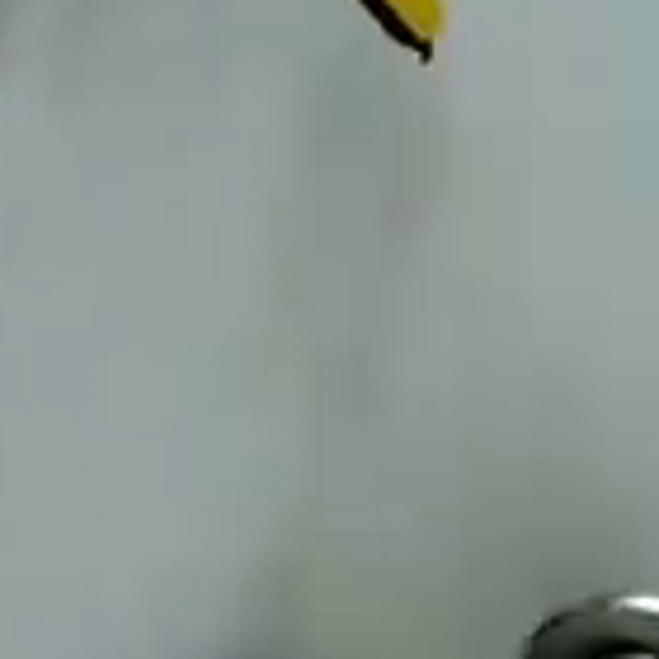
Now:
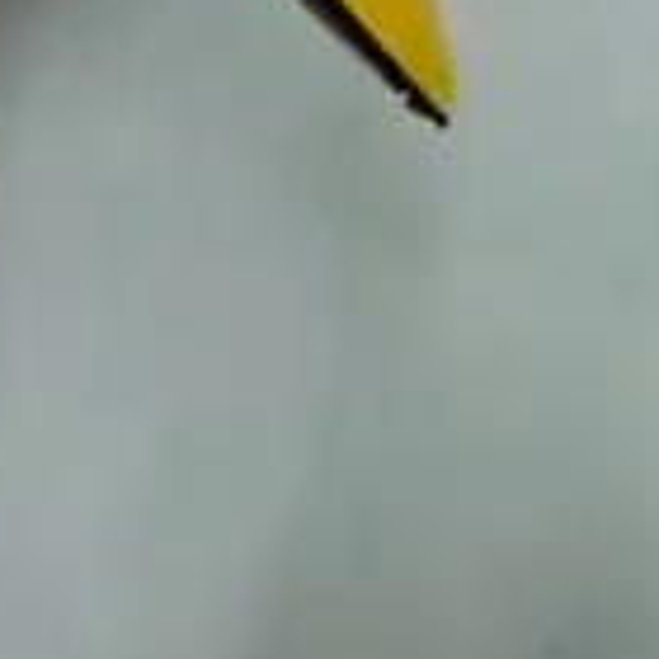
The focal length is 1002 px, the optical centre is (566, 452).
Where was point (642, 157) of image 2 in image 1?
[638, 46]
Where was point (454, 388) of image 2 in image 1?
[449, 297]
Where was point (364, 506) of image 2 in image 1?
[359, 428]
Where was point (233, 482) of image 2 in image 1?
[217, 413]
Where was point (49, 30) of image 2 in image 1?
out of view
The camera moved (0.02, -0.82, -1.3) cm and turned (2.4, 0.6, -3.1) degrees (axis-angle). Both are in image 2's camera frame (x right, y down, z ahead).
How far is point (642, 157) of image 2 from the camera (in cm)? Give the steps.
In image 1: (638, 46)
Lens distortion: too large to triangulate
Depth by eye ≈ 17.9 cm
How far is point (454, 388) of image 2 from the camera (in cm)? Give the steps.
In image 1: (449, 297)
Lens distortion: small
Corrected for the turn = (449, 297) rotated by (-2.4, -0.6, 3.1) degrees = (446, 333)
Shift in y = 333 − 388 = -55 px
Pixels from centre = 333 − 452 = -119 px
Depth = (focal length × move down − pixels from centre × move ahead) ÷ shift = (1002 × (-0.82) − (-119) × (-1.3)) ÷ (-55) = (-821.64 − 154.7) ÷ (-55) = -976.34 ÷ (-55) = 17.8 cm
